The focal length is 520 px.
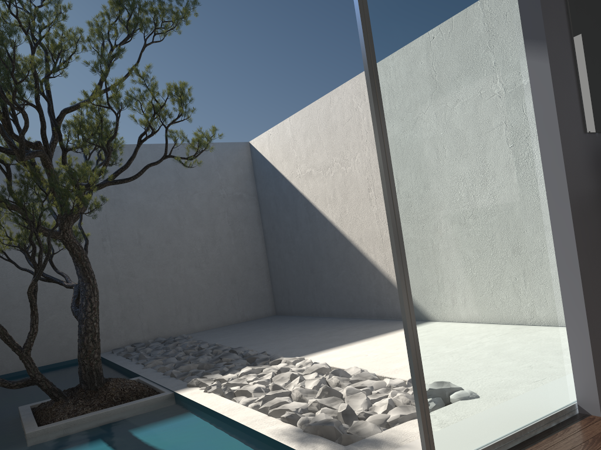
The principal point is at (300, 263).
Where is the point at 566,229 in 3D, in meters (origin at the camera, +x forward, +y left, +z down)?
(2.21, -1.13, -0.14)

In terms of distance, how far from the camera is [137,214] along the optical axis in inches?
282

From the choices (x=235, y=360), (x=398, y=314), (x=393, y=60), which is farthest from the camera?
(x=398, y=314)

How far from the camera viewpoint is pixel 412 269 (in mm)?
1856

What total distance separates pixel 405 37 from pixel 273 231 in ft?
19.8

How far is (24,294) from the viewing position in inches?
252

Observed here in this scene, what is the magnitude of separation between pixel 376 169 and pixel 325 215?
1158 millimetres

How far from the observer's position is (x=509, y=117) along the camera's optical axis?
7.21 ft

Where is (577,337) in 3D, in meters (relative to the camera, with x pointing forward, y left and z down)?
(2.24, -1.19, 0.32)

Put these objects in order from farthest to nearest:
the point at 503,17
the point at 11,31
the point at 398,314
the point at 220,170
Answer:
the point at 220,170 > the point at 398,314 > the point at 11,31 > the point at 503,17

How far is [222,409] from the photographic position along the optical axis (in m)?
3.22

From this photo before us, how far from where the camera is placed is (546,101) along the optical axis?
221 cm

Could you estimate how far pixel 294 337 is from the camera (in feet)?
18.6

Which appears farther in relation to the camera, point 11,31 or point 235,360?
point 235,360

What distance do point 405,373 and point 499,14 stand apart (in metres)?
2.16

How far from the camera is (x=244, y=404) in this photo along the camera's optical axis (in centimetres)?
328

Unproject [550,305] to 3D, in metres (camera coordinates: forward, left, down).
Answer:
(2.26, -1.09, 0.19)

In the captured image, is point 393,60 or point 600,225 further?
point 600,225

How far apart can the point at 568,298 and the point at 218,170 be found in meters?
6.28

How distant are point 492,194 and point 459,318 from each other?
541mm

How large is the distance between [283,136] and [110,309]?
3330 mm

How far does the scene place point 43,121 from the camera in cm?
340

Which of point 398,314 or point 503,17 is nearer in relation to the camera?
point 503,17
